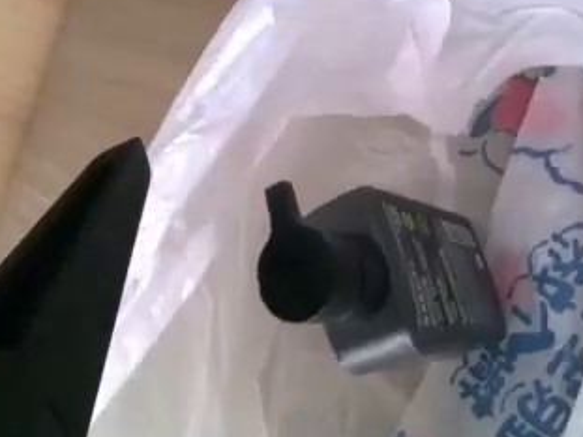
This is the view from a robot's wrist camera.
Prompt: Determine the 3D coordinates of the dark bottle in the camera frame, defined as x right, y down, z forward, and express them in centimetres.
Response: [1.2, 2.6, 20.1]

